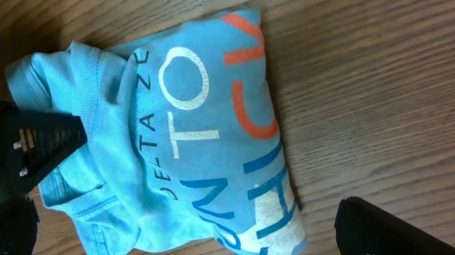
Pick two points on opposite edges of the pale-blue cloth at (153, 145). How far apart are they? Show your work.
True size ≈ 18.2 cm
Edge pixels: (132, 42), (175, 247)
Size in pixels = √((175 - 132)² + (247 - 42)²) = 209 px
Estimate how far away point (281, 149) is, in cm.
24.0
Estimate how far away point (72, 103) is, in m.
0.249
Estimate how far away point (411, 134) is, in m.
0.231
